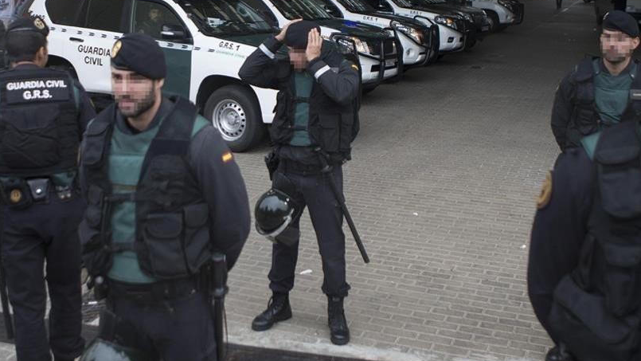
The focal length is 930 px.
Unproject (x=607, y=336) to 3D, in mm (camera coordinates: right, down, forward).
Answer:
(746, 406, 2381)

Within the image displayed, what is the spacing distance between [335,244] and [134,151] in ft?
7.58

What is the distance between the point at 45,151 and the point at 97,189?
3.42ft

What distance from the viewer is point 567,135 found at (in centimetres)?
576

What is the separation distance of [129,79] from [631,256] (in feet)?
6.50

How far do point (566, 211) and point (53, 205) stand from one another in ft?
9.18

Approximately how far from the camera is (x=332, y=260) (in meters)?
5.67

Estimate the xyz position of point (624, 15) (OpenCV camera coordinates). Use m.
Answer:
(1.83, -0.99, 5.54)

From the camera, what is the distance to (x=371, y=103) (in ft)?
51.2

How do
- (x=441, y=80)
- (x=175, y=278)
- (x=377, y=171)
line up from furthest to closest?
1. (x=441, y=80)
2. (x=377, y=171)
3. (x=175, y=278)

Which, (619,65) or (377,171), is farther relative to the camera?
(377,171)

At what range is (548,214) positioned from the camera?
2.56 m

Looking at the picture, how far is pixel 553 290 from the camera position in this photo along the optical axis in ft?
8.64

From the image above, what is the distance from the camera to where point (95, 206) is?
11.8ft

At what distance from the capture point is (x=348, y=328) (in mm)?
5906

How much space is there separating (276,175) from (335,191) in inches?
16.0

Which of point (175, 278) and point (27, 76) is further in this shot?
point (27, 76)

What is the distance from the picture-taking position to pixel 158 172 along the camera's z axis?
3.45 metres

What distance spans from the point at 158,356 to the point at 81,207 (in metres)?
1.28

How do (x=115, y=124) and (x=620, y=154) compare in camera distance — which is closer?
(x=620, y=154)

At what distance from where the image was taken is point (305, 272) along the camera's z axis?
7.11 metres

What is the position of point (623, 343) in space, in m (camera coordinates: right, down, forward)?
(0.78, 0.42, 2.36)

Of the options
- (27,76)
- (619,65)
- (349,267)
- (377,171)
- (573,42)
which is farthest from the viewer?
(573,42)
